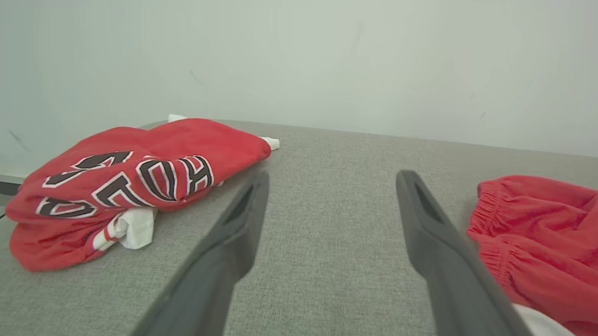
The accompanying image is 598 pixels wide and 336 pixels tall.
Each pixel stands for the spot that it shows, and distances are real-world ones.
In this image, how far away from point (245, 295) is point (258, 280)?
14 mm

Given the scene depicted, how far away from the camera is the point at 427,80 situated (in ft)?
1.883

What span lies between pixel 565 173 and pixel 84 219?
521mm

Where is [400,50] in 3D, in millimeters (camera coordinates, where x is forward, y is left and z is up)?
(556, -184, 214)

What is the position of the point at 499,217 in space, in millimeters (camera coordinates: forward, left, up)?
(247, -162, -40)

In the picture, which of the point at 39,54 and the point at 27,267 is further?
the point at 39,54

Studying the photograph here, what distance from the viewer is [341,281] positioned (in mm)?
233

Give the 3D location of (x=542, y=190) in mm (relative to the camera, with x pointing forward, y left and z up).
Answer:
(278, -227, -22)

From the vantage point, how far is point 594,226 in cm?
24.1

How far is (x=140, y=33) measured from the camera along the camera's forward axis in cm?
61.2

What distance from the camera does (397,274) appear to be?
0.776 feet

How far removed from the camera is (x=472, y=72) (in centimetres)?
55.5

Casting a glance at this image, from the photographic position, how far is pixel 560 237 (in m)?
0.230

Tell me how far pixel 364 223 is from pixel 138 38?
0.579 m

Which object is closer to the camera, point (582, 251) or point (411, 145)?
point (582, 251)

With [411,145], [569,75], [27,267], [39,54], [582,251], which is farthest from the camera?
[39,54]

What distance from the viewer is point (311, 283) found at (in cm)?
23.3

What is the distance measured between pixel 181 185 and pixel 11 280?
0.134 meters

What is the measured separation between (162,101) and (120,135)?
0.334 metres

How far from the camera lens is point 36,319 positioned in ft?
0.707

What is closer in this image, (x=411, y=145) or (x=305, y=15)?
(x=411, y=145)

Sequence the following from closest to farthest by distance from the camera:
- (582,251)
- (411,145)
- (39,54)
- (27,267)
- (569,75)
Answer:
(582,251) → (27,267) → (411,145) → (569,75) → (39,54)

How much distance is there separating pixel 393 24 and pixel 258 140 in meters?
0.364
